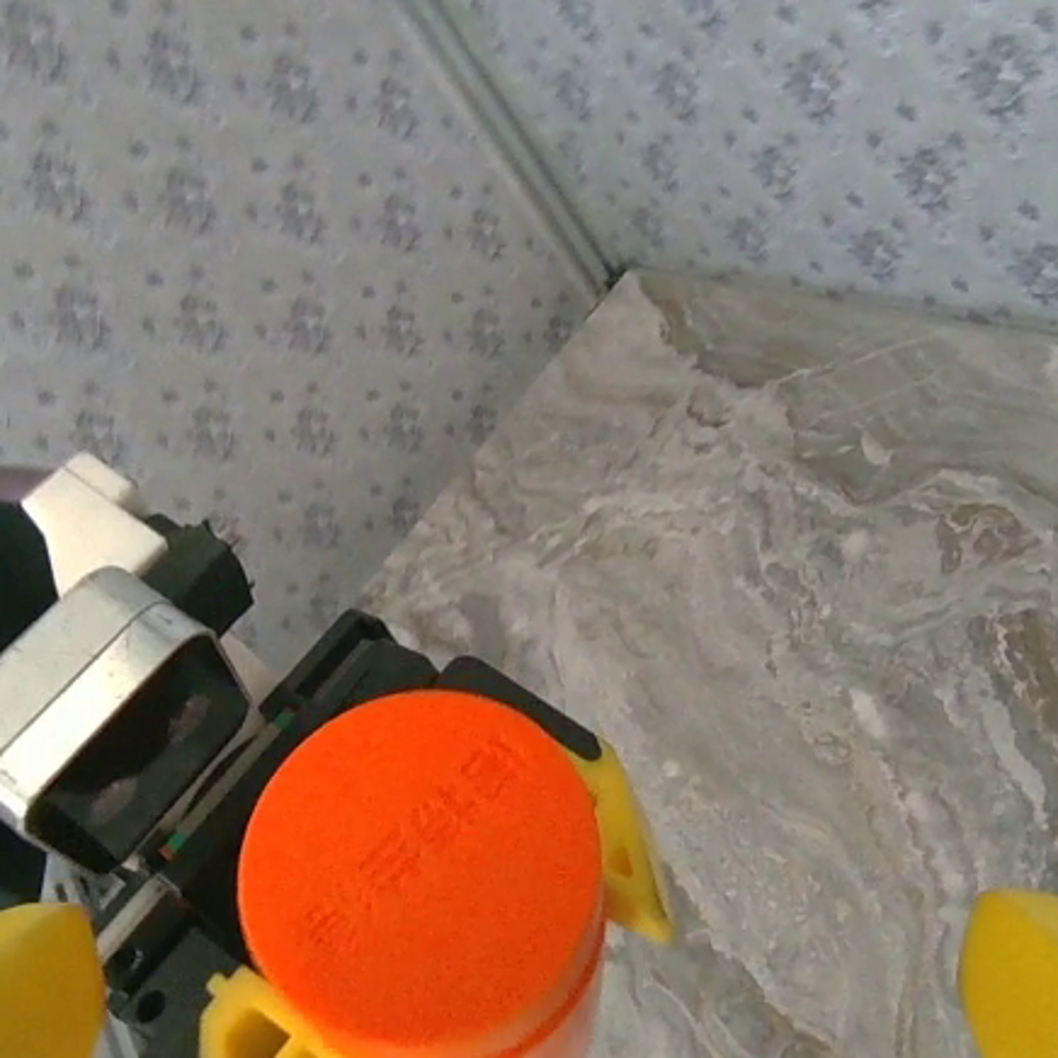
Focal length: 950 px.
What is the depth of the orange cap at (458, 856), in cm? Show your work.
Real span ≈ 4.8 cm
Opposite edges: (290, 1001), (571, 759)
Span in the image = sqrt((571 - 290)^2 + (1001 - 759)^2) = 371 px
Depth = focal length * real span / span in the image = 950 * 4.8 / 371 = 12.3 cm
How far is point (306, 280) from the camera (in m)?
0.760
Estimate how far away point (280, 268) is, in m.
0.745
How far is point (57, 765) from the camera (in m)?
0.141
